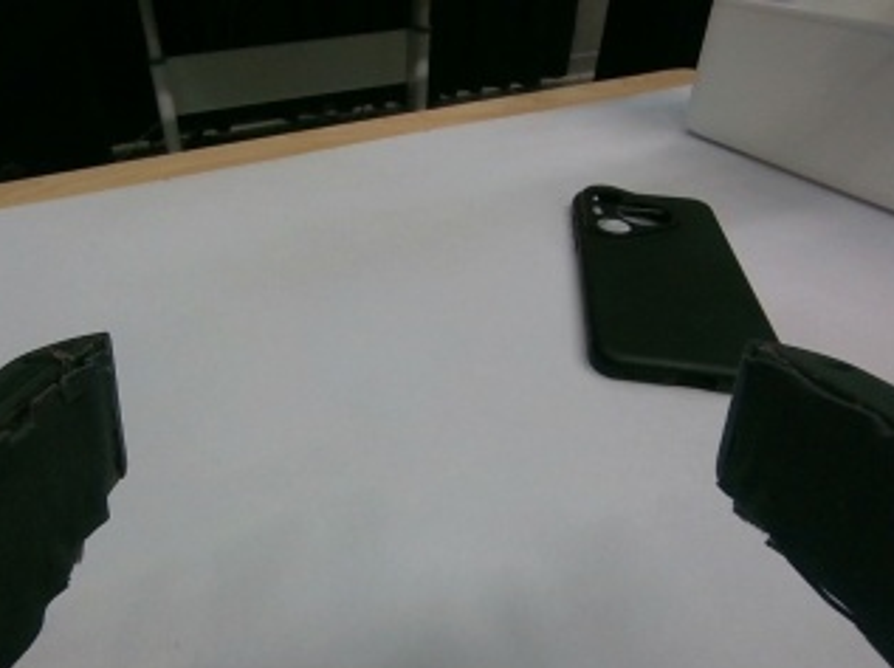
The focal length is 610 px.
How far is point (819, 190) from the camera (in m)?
0.386
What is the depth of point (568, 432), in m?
0.225
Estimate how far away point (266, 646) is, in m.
0.165
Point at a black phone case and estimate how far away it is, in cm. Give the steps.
Pixel: (672, 311)
Opposite edges: (581, 279), (758, 300)
Size in pixels = √((758 - 581)² + (300 - 279)²) = 178 px
Real size ≈ 7.7 cm
Distance from the camera = focal length · real size / size in pixels = 610 · 7.7 / 178 = 26.4 cm
